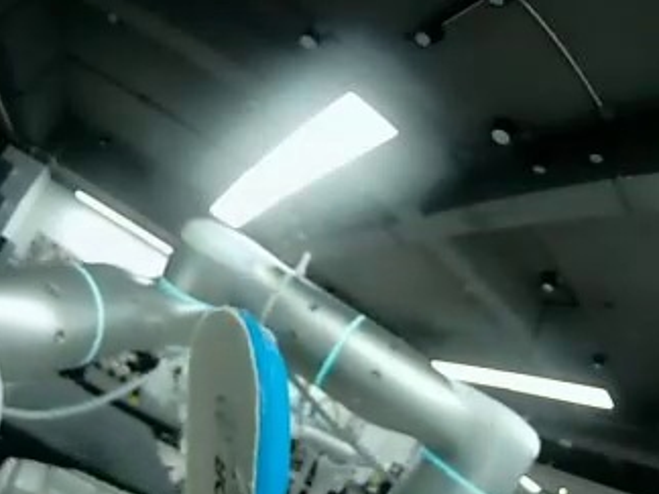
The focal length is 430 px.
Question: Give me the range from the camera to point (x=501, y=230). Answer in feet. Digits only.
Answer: 9.8

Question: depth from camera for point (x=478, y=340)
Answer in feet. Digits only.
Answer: 14.0

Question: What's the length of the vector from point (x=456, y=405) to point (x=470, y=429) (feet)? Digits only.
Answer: 0.1

